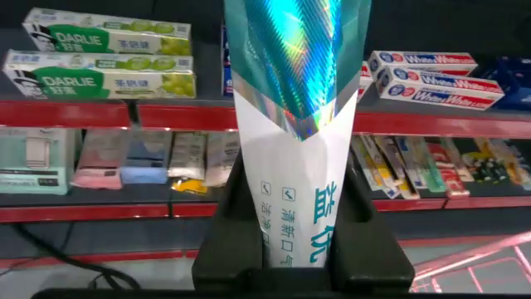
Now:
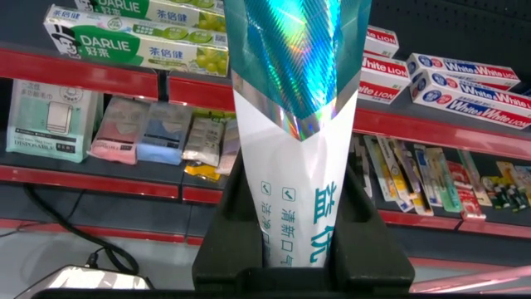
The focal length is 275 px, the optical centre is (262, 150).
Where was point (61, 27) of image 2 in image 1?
[22, 72]
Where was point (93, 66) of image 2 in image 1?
[65, 104]
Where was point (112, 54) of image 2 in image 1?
[78, 90]
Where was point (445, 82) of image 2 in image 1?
[406, 76]
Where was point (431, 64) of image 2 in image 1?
[392, 59]
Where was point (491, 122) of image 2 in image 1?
[455, 107]
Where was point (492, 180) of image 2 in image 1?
[471, 156]
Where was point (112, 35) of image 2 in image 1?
[75, 73]
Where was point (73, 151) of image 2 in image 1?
[56, 184]
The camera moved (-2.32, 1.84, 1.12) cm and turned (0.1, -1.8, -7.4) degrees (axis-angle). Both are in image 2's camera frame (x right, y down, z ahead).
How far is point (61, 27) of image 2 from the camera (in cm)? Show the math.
In image 1: (22, 72)
Lens distortion: small
With the camera's turn undone = (22, 72) rotated by (-0.1, 1.8, 7.4) degrees = (48, 46)
Parallax in y = 46 − 27 = 19 px
Pixels from centre = 46 − 150 = -104 px
Depth = (focal length × move down − pixels from centre × move ahead) ÷ parallax = (275 × 1.84 − (-104) × 1.12) ÷ 19 = (506 − (-116.48)) ÷ 19 = 622.48 ÷ 19 = 32.8 cm
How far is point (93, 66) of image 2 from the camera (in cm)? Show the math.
In image 1: (65, 104)
Lens distortion: small
With the camera's turn undone = (65, 104) rotated by (-0.1, 1.8, 7.4) degrees = (85, 82)
Parallax in y = 82 − 66 = 16 px
Pixels from centre = 82 − 150 = -68 px
Depth = (focal length × move down − pixels from centre × move ahead) ÷ parallax = (275 × 1.84 − (-68) × 1.12) ÷ 16 = (506 − (-76.16)) ÷ 16 = 582.16 ÷ 16 = 36.4 cm
